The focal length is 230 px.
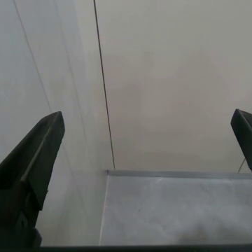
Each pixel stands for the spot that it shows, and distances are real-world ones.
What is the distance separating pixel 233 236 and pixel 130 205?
1.091 feet

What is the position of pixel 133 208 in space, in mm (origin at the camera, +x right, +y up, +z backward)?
(28, -272, -747)

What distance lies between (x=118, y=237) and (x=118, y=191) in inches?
6.00

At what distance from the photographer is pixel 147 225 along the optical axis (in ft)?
2.32

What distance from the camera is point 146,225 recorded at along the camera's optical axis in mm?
708

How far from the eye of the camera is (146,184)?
2.639ft

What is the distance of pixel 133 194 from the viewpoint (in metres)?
0.78

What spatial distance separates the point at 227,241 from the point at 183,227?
0.451 feet

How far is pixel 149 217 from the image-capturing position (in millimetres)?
725

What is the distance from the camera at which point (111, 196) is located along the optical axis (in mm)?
774

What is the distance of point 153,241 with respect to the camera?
68.2 centimetres

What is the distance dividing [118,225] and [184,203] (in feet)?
0.77

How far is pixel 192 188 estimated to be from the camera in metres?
0.79

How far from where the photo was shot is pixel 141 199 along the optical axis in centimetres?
76.6

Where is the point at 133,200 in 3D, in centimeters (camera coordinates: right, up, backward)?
(2.6, -25.2, -76.5)

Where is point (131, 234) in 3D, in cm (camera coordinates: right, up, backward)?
(1.9, -33.3, -68.9)
